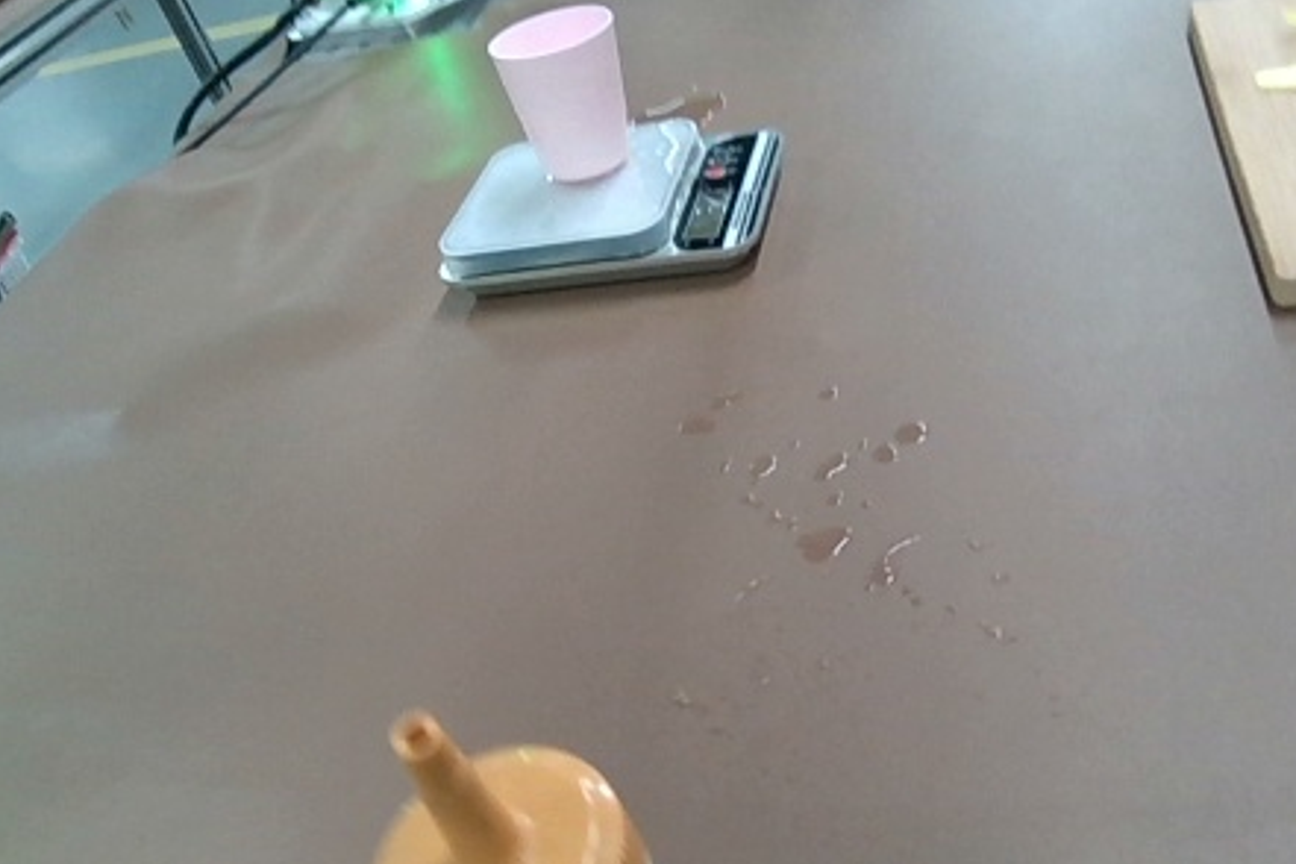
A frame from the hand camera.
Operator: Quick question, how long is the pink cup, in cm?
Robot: 9.7 cm
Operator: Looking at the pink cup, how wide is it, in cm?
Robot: 6.6 cm
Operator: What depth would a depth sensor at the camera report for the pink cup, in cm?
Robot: 63.7 cm
